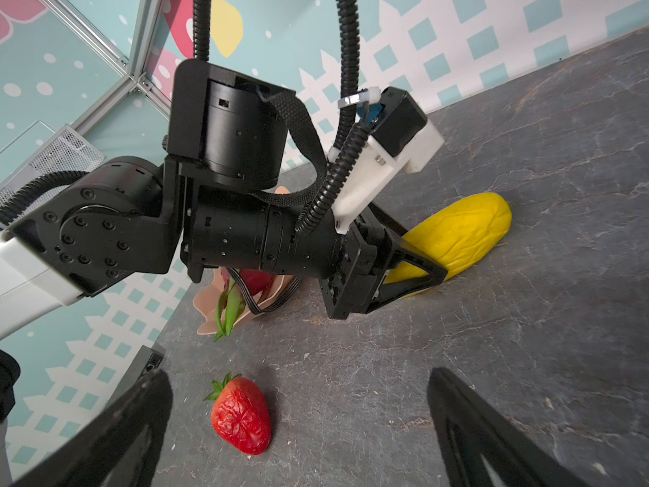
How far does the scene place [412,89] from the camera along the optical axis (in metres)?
0.456

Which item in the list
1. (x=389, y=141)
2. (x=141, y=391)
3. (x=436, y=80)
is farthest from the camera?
(x=436, y=80)

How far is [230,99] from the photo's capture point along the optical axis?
5.48 inches

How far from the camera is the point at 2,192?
0.461m

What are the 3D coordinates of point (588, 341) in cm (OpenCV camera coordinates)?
(16.0, 5.6, 18.5)

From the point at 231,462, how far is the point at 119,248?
0.895ft

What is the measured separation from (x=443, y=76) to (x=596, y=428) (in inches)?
16.51

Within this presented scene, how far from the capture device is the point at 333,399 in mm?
269

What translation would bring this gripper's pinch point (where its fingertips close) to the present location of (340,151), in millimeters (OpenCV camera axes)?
(18, -91, 46)

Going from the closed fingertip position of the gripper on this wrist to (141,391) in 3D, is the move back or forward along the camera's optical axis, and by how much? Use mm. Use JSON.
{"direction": "back", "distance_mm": 18}

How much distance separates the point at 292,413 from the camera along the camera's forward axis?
289 mm

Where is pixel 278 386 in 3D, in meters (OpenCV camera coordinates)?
(-0.056, 0.156, 0.322)

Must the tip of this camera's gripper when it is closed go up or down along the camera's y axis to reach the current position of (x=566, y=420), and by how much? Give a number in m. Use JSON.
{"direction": "down", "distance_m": 0.048}

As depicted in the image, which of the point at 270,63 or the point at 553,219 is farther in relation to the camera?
the point at 270,63

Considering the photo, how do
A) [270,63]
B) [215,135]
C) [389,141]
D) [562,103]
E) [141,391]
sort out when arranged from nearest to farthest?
1. [141,391]
2. [215,135]
3. [389,141]
4. [562,103]
5. [270,63]

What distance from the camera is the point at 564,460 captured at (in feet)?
0.544

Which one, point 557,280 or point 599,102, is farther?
point 599,102

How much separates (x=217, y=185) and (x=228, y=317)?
0.755 feet

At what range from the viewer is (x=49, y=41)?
56.4 cm

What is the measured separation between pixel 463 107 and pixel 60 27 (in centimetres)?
90.1

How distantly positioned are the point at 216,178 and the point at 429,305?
0.689 feet

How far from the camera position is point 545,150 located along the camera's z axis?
0.897 ft

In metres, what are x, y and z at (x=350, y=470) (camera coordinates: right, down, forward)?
(0.019, 0.168, 0.227)

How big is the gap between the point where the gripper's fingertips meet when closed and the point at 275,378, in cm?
26.3

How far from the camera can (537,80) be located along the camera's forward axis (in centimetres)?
32.7

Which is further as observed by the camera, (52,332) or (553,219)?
(52,332)

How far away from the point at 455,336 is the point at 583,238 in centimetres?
11.2
